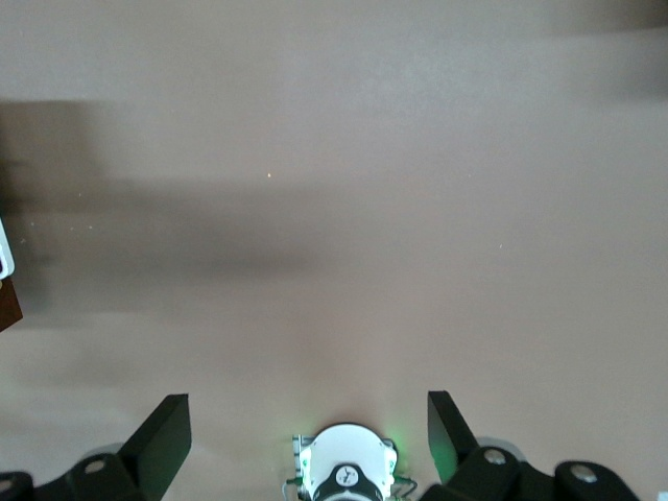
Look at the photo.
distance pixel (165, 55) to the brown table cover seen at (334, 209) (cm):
34
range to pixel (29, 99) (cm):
62
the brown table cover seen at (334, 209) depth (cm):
65
